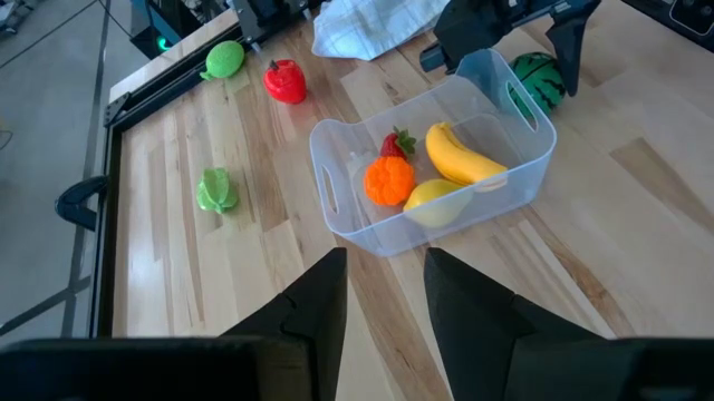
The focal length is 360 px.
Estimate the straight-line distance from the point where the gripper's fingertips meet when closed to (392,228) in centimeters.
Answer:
19.9

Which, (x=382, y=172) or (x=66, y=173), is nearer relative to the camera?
(x=382, y=172)

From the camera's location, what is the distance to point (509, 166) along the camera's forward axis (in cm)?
35.4

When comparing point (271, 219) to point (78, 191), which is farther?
point (78, 191)

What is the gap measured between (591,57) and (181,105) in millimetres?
614

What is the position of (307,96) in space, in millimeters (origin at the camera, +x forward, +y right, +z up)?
(516, -75, 155)

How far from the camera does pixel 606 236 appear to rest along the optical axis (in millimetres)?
295

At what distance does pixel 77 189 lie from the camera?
553 mm

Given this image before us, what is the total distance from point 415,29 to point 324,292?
19.09 inches

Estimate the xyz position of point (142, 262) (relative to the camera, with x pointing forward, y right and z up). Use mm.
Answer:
(487, -296, -79)

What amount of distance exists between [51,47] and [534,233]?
188.25 inches

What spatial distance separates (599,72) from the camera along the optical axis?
363 millimetres

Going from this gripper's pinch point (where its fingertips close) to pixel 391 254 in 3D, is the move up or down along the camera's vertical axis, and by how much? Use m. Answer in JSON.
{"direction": "down", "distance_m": 0.030}

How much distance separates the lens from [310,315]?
0.213ft

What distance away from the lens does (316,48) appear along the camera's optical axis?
520 millimetres

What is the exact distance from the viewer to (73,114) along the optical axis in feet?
8.880

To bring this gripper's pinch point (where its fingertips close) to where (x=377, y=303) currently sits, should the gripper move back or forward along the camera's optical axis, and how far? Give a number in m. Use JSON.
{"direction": "forward", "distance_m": 0.232}

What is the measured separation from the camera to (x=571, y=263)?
11.64 inches

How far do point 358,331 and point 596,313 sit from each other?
0.642 ft

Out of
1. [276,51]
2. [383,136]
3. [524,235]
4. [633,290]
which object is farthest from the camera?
[276,51]

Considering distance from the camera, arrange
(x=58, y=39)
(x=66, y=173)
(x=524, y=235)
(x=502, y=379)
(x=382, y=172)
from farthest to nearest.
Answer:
(x=58, y=39) > (x=66, y=173) > (x=382, y=172) > (x=524, y=235) > (x=502, y=379)

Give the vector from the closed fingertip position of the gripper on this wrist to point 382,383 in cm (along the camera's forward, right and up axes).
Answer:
(19.9, 0.9, -13.5)

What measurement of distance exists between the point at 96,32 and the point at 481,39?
4.146 meters

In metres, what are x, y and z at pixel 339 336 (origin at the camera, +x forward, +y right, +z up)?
(0.088, -0.005, -0.032)

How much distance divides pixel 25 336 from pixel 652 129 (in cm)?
253.2

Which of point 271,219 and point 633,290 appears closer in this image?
point 633,290

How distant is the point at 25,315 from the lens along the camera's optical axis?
1862mm
